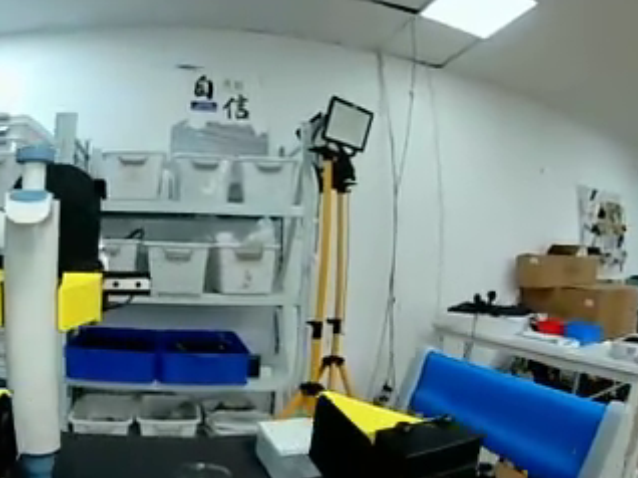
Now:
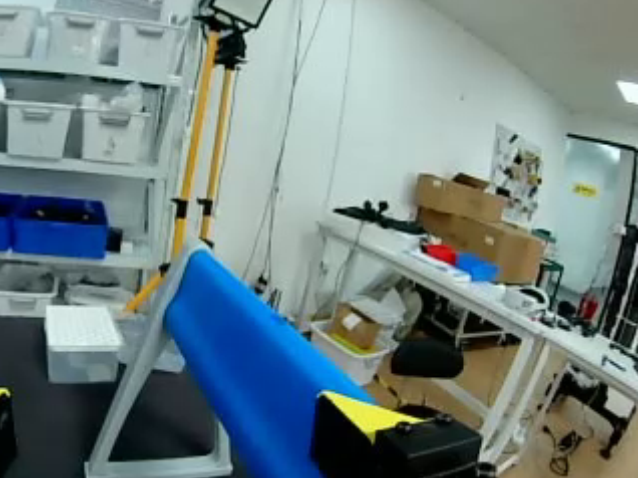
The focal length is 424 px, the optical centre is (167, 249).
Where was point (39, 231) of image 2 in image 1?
[186, 363]
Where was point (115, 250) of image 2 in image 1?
[255, 375]
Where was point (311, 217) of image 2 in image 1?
[427, 320]
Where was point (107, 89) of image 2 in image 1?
[237, 225]
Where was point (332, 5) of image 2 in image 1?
[416, 111]
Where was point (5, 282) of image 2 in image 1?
[146, 412]
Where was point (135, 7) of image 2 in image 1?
[244, 142]
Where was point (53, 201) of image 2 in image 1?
[188, 334]
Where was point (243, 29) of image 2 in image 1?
[350, 153]
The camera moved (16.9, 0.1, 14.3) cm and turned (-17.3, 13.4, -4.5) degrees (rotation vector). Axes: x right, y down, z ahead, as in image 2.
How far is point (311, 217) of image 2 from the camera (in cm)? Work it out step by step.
In image 1: (427, 320)
Lens distortion: too large to triangulate
Depth ≈ 277.2 cm
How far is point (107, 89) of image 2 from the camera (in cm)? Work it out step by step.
In image 1: (237, 225)
Lens distortion: too large to triangulate
Depth ≈ 205.5 cm
